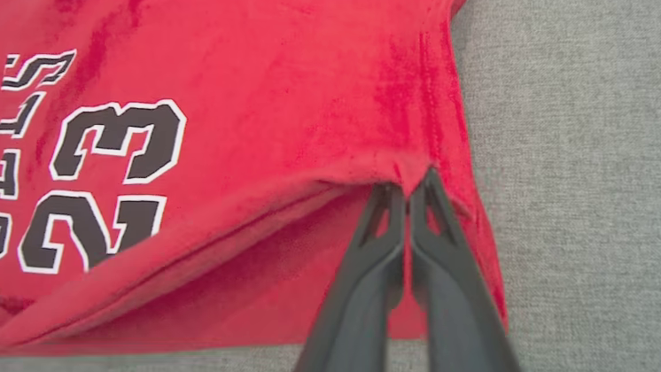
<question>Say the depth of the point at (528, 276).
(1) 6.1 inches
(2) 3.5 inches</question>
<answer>1</answer>
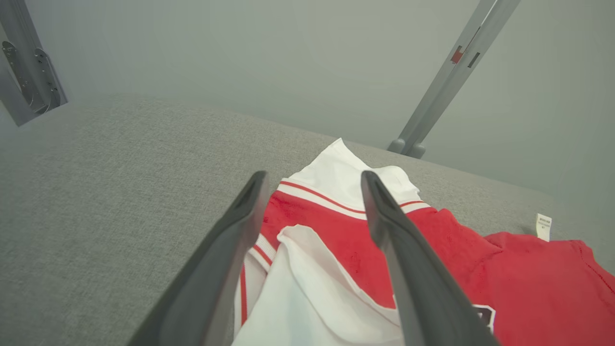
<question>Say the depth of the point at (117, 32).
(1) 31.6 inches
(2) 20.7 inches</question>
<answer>2</answer>
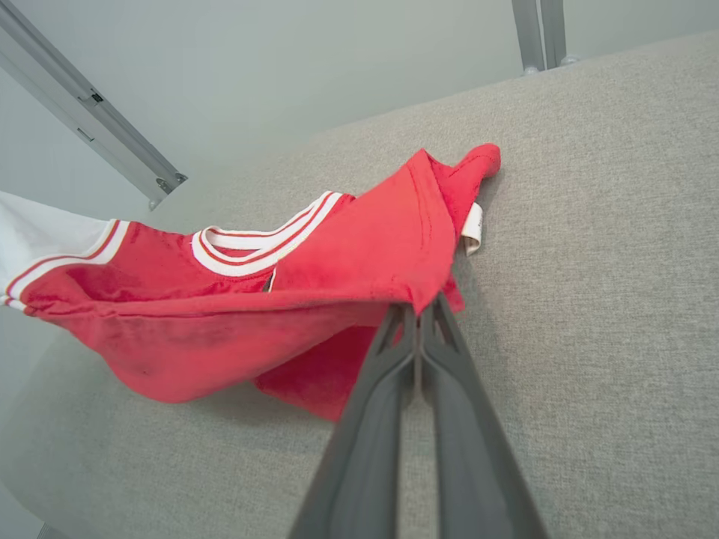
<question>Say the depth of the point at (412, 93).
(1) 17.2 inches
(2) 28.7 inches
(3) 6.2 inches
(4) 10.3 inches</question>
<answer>2</answer>
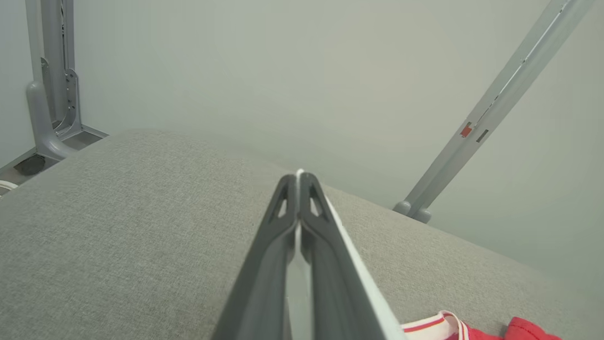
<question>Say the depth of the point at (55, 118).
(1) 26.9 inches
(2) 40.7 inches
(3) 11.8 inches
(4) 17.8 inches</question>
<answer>1</answer>
